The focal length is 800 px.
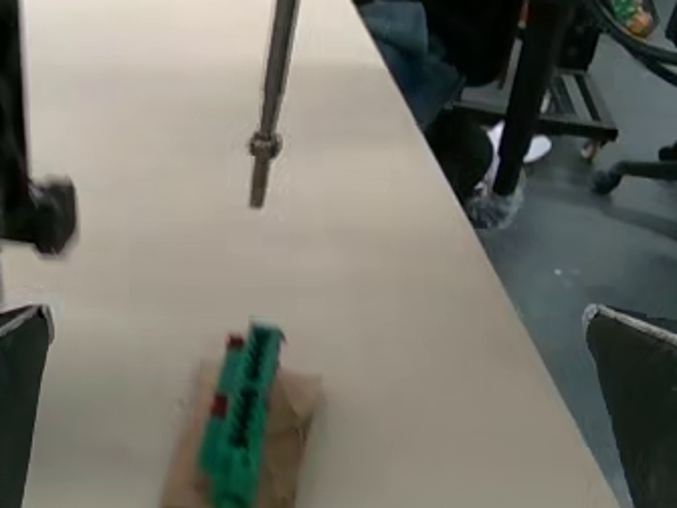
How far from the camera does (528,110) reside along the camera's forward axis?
921mm

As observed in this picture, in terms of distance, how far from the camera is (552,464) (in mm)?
186

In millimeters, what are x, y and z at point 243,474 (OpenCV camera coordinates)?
(-19, 44, 156)

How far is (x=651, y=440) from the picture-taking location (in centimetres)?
8.9

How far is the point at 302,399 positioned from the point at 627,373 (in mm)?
109

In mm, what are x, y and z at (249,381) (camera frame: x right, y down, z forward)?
(-20, 28, 173)

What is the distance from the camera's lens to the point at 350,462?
17.9cm

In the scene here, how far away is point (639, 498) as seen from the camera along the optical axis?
0.091m

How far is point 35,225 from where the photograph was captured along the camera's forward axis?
0.143 metres

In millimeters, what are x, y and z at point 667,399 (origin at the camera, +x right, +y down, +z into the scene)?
(34, 15, 86)

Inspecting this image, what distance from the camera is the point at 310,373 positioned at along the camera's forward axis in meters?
0.205

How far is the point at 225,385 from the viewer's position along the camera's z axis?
17.3 cm

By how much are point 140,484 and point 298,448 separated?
3.6 cm

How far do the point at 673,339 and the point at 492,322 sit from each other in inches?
5.82

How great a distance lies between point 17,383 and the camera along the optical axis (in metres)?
0.087
